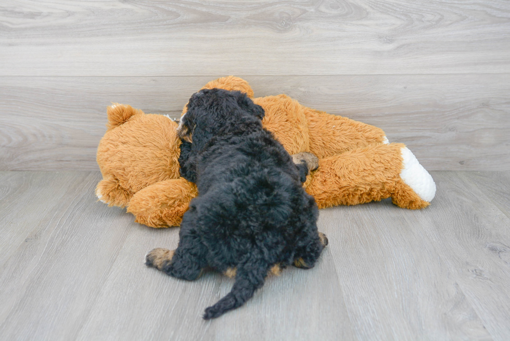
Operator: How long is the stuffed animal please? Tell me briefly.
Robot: I'd guess 47.0cm.
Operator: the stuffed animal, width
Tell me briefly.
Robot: Around 23.1cm, I'd say.
